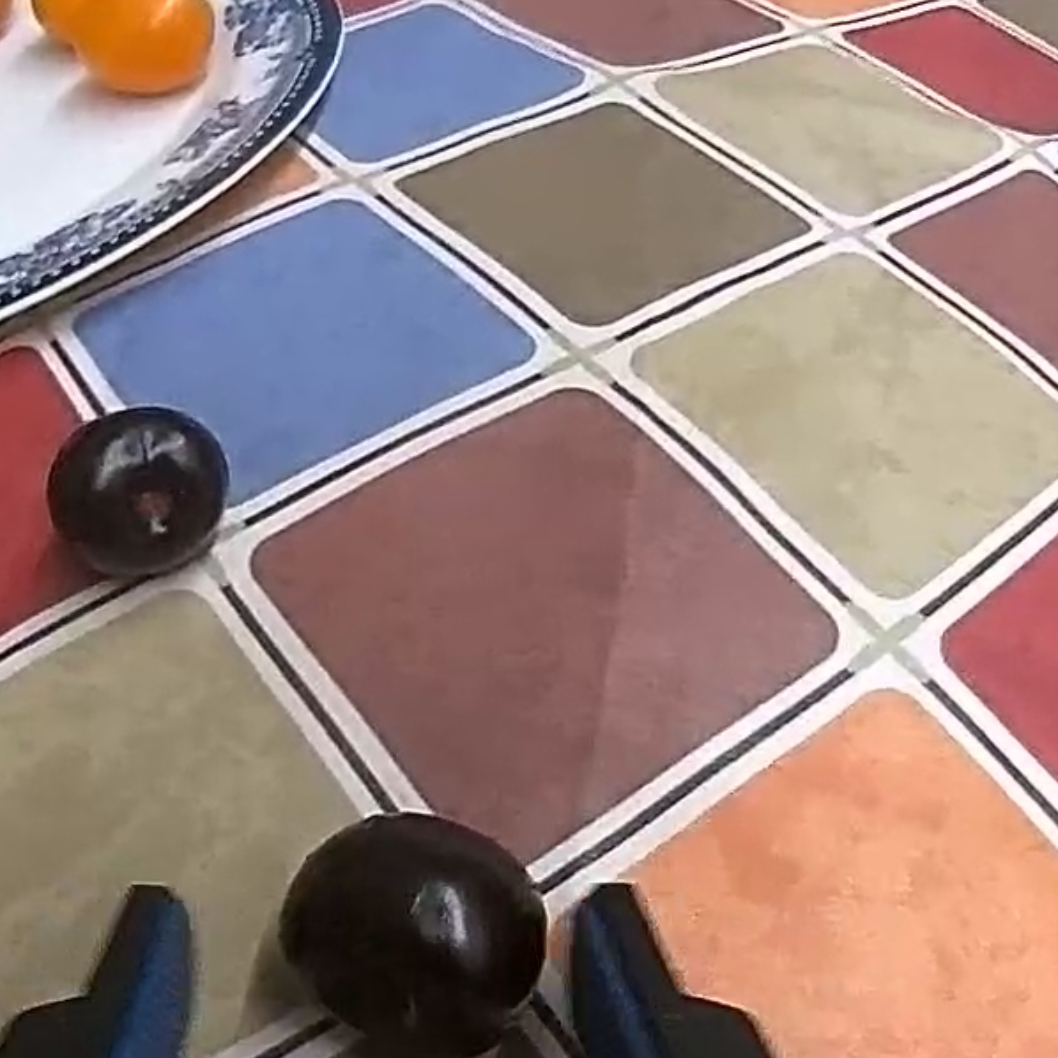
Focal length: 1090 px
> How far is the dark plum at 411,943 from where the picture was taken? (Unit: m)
approx. 0.113 m
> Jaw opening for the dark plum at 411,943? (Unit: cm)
approx. 2.9 cm
